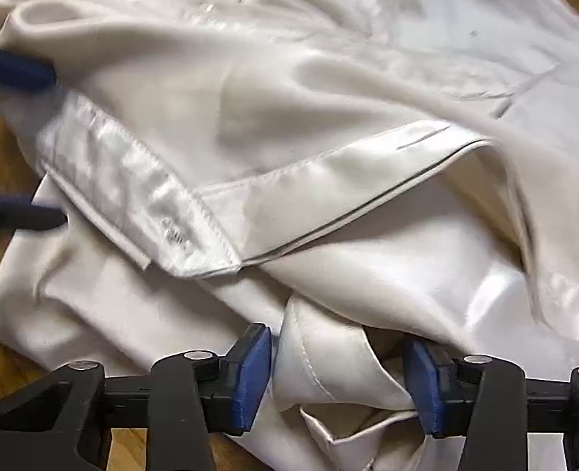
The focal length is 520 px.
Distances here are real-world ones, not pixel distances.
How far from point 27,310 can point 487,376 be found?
171 mm

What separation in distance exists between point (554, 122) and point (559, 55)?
1.81 inches

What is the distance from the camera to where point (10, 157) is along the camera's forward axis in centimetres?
23.8

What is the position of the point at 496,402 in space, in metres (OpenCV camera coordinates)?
(0.032, 0.027, 0.075)

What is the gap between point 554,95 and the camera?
8.54 inches

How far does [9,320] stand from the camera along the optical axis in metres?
0.186

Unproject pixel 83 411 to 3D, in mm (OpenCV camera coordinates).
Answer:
(-32, 27, 73)

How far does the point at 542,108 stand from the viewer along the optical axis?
213 millimetres

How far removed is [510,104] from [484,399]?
0.175m

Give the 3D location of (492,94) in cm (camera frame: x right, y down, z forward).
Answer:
(9.0, -6.2, 21.5)

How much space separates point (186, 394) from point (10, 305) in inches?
5.53

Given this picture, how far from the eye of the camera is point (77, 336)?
17.7cm

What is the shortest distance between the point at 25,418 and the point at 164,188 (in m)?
0.119

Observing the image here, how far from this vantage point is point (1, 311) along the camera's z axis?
185 mm

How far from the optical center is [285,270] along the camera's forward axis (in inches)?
5.98

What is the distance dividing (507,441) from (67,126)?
0.199 metres

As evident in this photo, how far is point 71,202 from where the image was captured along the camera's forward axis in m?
0.201

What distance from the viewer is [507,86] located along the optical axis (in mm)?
219
